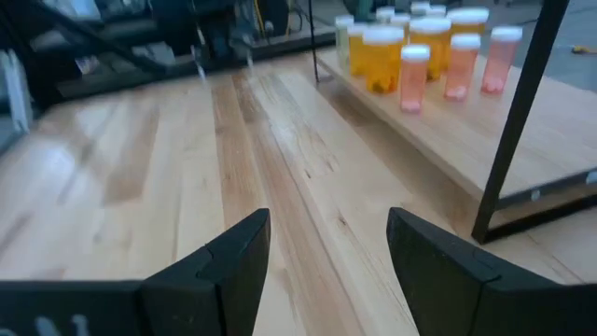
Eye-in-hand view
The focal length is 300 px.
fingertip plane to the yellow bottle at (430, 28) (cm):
27.3
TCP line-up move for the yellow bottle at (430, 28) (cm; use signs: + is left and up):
(-13.0, 8.6)
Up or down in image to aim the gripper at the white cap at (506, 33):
up
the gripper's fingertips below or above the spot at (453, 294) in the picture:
above
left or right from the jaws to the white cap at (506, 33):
right
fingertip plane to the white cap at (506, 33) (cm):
23.4
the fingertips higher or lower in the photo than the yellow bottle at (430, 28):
lower
